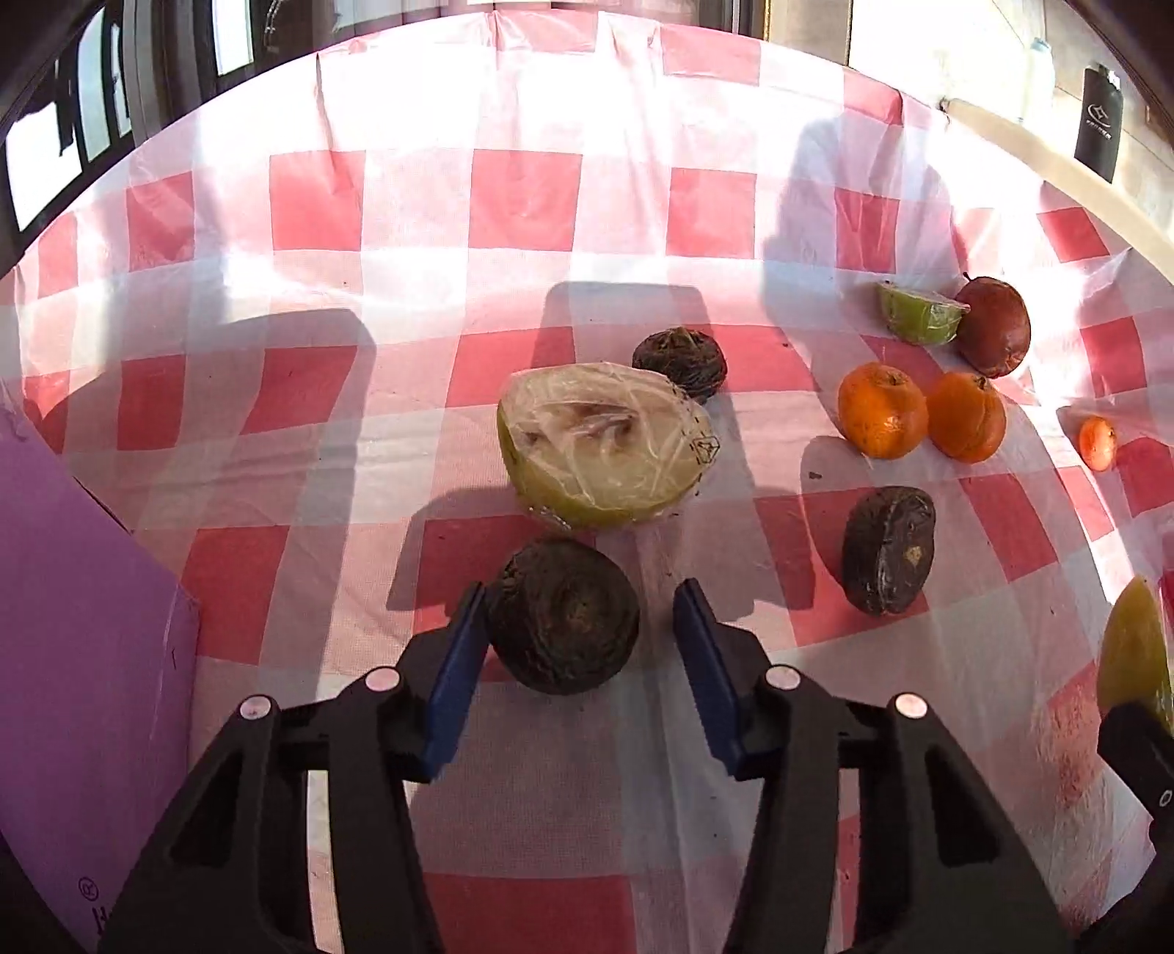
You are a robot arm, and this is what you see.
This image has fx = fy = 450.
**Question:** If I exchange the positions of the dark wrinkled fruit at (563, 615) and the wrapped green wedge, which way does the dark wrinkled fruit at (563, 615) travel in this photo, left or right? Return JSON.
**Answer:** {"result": "right"}

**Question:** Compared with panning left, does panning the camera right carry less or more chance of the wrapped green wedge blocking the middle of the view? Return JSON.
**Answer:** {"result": "more"}

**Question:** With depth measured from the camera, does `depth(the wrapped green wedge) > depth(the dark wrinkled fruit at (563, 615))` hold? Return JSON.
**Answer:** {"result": "yes"}

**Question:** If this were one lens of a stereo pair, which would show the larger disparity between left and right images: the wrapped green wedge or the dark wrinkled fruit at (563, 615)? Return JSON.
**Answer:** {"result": "the dark wrinkled fruit"}

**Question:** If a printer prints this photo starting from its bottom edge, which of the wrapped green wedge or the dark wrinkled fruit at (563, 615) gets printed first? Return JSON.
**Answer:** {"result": "the dark wrinkled fruit"}

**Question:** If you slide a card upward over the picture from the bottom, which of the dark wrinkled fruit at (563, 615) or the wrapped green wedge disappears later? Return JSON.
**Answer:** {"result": "the wrapped green wedge"}

